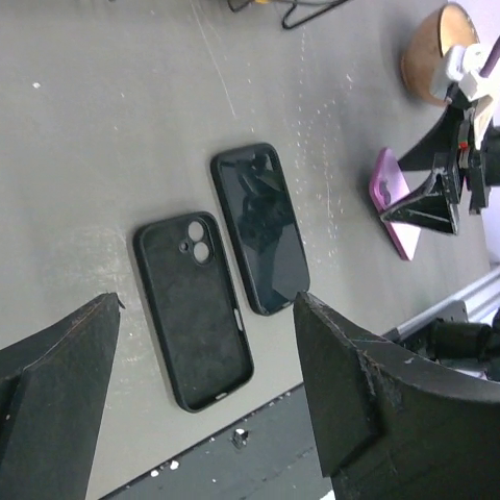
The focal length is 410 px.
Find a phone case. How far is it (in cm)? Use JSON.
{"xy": [191, 297], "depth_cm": 32.7}
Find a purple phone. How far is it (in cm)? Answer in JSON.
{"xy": [388, 186], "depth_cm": 46.5}
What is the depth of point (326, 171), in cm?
44.5
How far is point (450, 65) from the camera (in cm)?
32.6
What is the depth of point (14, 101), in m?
0.262
